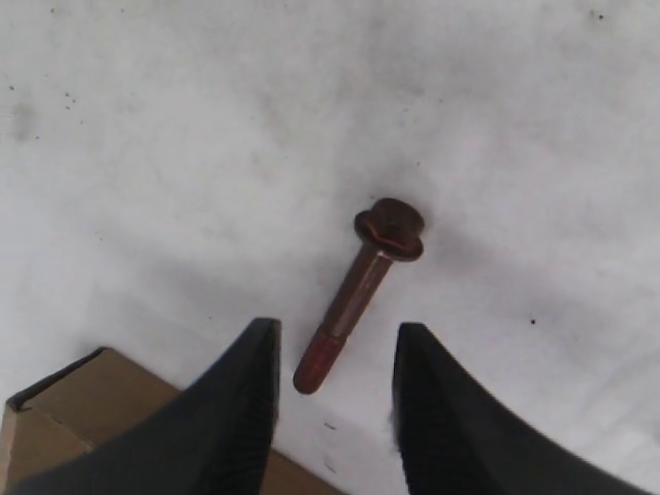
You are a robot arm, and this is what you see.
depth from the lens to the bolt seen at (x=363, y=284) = 5.7 in
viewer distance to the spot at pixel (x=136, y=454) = 2.6 in
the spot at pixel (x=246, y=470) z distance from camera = 3.8 in
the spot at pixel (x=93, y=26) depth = 6.3 in
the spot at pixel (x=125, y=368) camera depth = 7.7 in
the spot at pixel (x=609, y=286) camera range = 5.2 in
